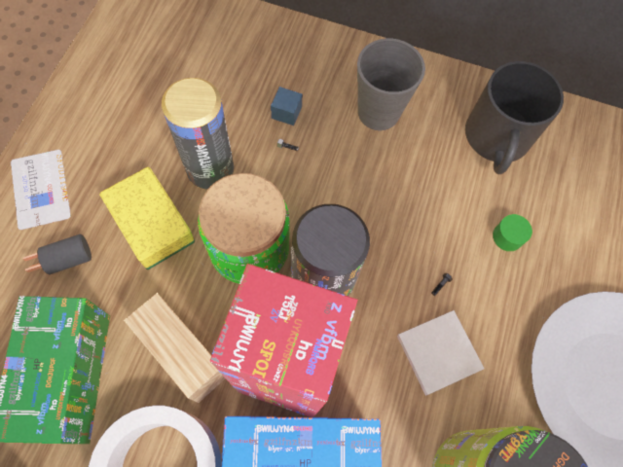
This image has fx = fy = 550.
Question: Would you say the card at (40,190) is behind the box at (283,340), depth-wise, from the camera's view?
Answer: yep

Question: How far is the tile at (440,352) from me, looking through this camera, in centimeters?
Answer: 54.1

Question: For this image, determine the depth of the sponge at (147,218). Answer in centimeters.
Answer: 55.5

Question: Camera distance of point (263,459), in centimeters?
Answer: 43.2

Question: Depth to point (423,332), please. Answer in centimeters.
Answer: 54.8

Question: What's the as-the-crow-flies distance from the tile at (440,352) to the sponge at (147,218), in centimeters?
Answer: 32.2

